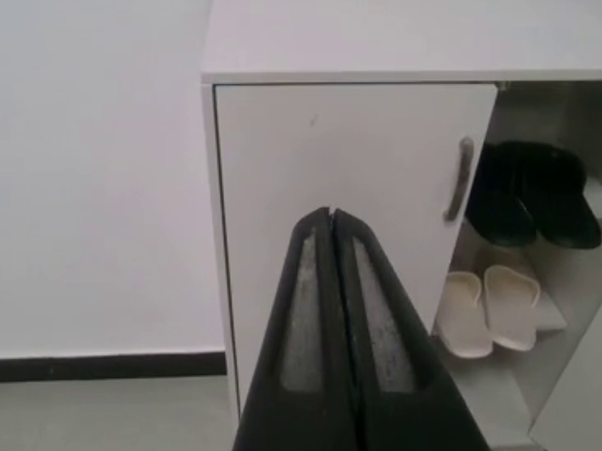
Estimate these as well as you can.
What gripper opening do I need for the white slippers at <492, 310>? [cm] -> 7.3 cm
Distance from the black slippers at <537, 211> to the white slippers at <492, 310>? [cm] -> 18.9 cm
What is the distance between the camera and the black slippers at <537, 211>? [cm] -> 61.1 cm
